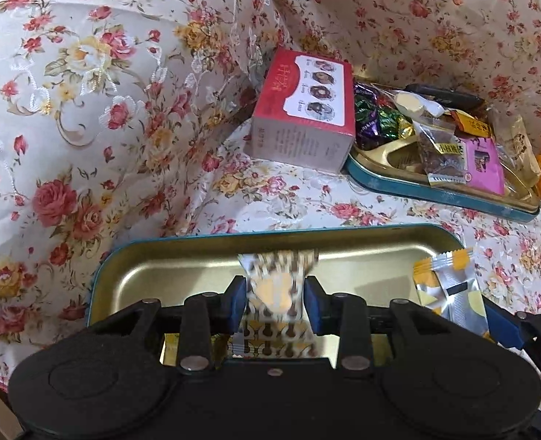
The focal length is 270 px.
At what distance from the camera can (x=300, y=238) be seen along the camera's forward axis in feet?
0.701

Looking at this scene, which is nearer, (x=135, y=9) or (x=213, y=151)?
(x=135, y=9)

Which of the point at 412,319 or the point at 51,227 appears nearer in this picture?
the point at 412,319

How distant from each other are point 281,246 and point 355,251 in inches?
2.62

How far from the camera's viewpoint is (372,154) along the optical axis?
25.8cm

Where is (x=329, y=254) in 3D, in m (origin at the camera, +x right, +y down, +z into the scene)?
(0.051, 0.029, 0.229)

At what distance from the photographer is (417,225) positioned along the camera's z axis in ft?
0.689

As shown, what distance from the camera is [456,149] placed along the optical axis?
0.776ft

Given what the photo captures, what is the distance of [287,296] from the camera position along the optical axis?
0.211 meters

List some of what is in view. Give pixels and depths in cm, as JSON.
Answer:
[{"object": "brown-and-gold patterned packet", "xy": [278, 291], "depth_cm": 21.4}, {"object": "gold tray", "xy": [171, 269], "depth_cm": 21.8}]

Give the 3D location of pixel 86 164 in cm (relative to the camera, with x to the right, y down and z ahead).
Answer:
(-10.4, -3.1, 12.6)

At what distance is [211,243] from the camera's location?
0.209 m

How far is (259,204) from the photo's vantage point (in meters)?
0.261

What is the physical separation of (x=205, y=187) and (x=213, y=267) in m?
0.096

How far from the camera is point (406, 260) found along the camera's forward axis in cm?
22.6

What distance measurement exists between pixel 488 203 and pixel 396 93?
188 mm

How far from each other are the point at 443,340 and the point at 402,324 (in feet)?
0.052

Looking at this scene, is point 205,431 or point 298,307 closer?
point 205,431
